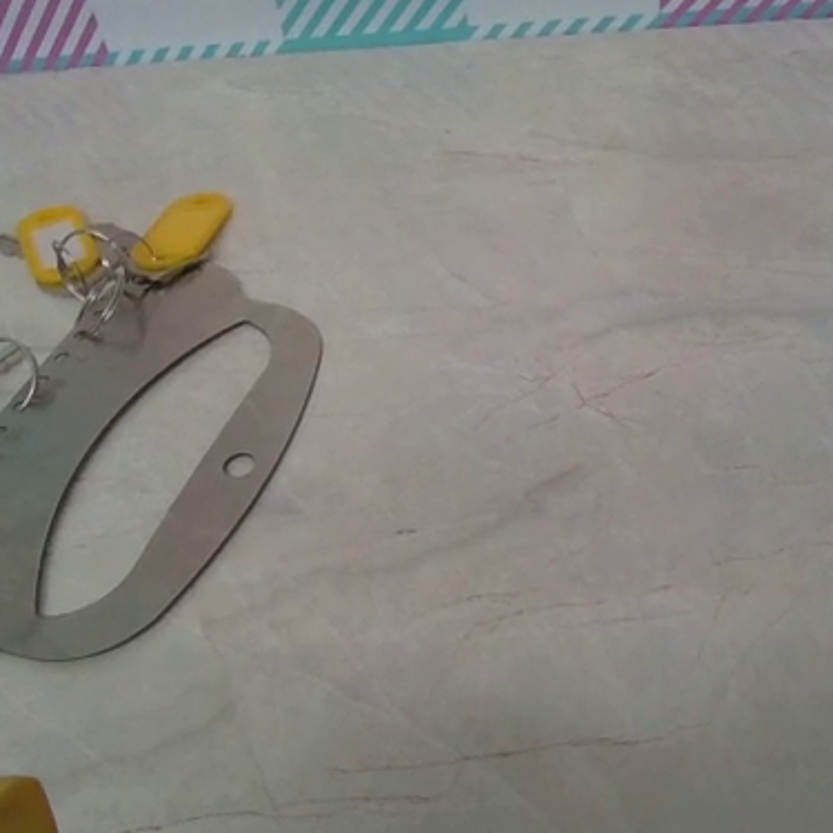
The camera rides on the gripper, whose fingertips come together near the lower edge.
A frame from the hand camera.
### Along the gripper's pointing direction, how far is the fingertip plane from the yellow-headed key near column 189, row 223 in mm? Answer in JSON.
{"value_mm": 229}

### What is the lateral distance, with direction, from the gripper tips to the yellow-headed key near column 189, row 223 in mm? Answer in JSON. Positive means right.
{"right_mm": -97}

